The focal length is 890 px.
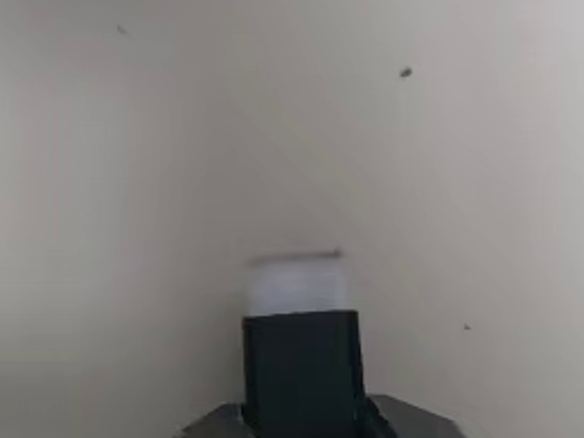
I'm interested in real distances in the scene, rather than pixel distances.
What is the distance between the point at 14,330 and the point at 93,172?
22mm

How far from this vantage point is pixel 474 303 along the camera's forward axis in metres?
0.114

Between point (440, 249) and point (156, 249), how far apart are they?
1.42 inches

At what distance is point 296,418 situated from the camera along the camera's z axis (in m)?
0.090

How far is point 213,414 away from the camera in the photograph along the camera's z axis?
0.094 meters

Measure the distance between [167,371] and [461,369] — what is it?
0.119 feet

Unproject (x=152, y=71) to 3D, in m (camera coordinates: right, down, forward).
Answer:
(-0.018, -0.019, 0.118)

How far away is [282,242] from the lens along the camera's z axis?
0.369 ft

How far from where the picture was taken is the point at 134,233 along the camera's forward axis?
110 mm

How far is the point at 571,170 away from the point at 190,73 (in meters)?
0.052

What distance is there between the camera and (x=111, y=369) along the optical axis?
10.4 cm

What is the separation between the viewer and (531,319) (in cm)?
11.4

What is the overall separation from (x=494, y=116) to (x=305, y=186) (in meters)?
0.028

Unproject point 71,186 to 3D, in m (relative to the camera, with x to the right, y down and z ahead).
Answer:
(-0.028, -0.004, 0.111)

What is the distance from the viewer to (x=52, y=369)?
0.337ft

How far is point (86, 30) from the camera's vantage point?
0.391 feet

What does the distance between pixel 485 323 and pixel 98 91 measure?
58mm

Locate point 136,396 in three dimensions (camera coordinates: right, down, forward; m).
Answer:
(-0.018, 0.021, 0.103)
